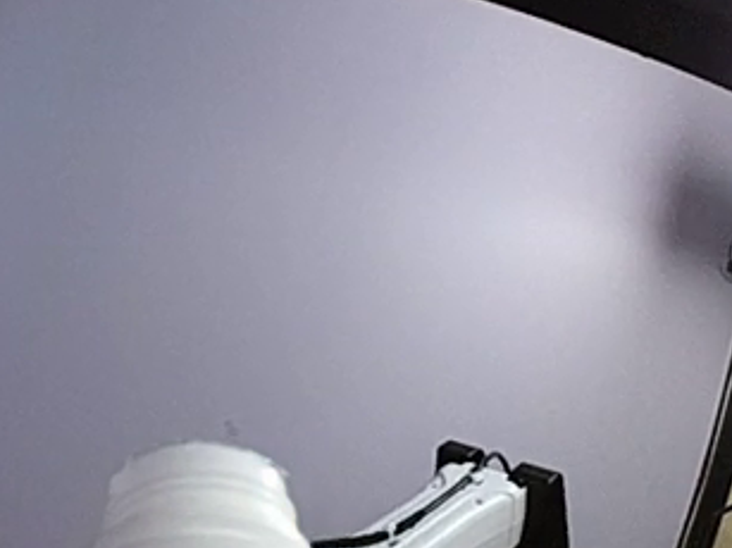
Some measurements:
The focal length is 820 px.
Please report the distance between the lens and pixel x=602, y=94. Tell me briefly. Roughly 89.8 centimetres from the viewpoint.
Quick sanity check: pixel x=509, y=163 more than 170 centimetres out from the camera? no
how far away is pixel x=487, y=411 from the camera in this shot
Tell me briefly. About 84.2 centimetres.
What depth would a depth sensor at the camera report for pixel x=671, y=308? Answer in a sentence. That's 86.1 centimetres.
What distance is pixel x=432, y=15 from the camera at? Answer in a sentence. Pixel x=432, y=15 sits about 91.1 centimetres away.
